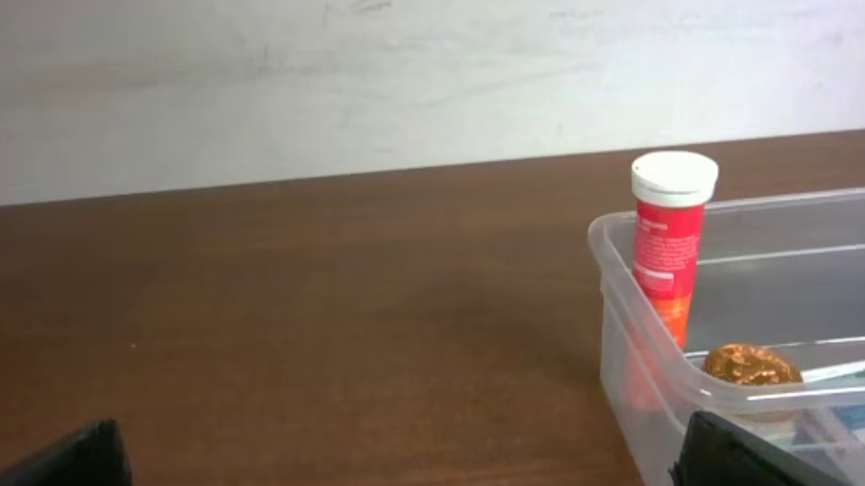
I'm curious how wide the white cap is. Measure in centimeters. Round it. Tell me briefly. In reality, the white cap is 3 centimeters wide.
